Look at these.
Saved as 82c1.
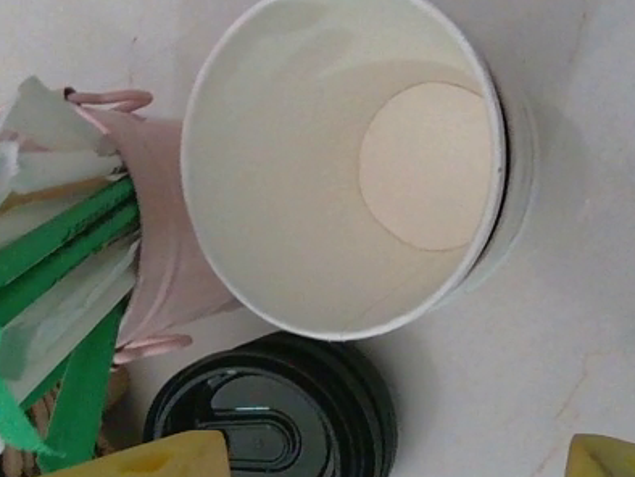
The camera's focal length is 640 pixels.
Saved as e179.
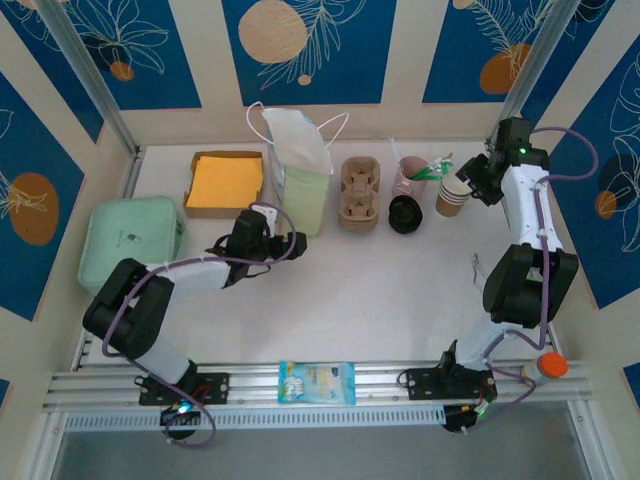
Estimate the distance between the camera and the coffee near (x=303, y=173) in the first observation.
215mm

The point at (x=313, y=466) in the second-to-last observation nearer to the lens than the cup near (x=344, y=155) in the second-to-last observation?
nope

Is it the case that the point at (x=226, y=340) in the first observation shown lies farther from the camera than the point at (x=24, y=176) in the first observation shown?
yep

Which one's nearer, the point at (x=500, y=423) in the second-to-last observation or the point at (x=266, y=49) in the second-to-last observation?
the point at (x=266, y=49) in the second-to-last observation

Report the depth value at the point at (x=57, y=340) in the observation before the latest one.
150mm

